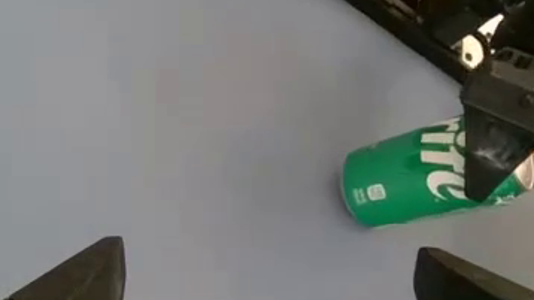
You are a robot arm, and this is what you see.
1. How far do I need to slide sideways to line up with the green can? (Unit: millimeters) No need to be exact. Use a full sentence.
Seen from the wrist camera, the green can is offset from the fingertips by 106 mm right.
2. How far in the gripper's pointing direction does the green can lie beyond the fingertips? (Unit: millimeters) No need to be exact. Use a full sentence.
In the pointing direction, the distance still to close between the jaws and the green can is 213 mm.
